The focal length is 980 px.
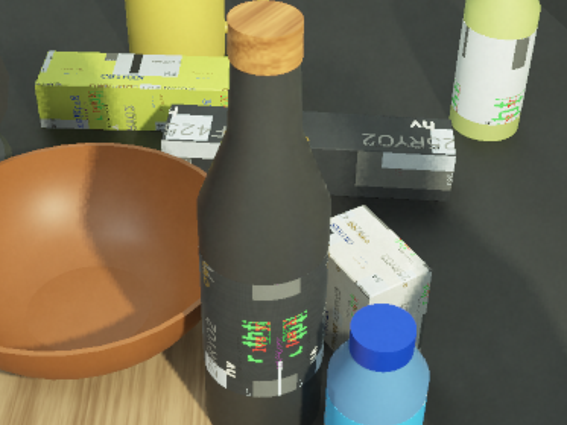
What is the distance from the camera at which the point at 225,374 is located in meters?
0.481

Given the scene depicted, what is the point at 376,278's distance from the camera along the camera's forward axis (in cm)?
50.9

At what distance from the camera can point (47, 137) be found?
2.343ft

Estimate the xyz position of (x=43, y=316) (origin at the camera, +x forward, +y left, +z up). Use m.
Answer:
(0.574, 0.134, -0.058)

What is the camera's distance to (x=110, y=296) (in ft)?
1.922

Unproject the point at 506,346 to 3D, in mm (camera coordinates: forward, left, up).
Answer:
(563, -130, -78)

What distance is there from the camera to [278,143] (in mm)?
404

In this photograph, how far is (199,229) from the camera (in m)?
0.440

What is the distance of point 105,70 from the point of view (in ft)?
2.340

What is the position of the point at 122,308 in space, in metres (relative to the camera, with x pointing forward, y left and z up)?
(0.578, 0.091, -0.055)

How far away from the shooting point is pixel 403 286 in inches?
20.06

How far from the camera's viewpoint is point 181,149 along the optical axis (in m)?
0.648
